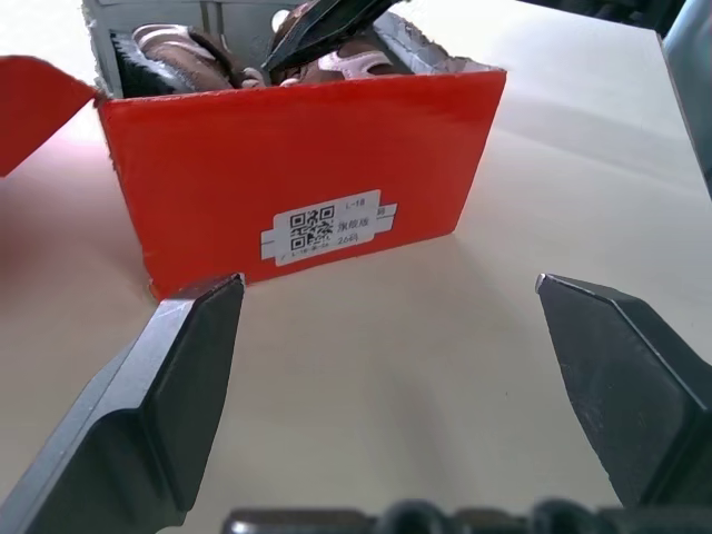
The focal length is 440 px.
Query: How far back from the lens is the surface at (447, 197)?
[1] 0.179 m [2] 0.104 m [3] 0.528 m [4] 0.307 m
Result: [1] 0.179 m
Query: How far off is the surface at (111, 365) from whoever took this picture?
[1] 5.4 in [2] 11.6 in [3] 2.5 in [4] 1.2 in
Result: [3] 2.5 in
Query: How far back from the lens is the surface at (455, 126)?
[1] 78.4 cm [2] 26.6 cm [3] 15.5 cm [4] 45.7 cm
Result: [3] 15.5 cm
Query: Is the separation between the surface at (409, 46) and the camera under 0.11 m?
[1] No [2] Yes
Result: [1] No
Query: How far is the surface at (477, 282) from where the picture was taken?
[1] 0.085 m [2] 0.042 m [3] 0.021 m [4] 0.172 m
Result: [4] 0.172 m
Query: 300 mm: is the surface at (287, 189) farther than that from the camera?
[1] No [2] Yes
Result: [1] No
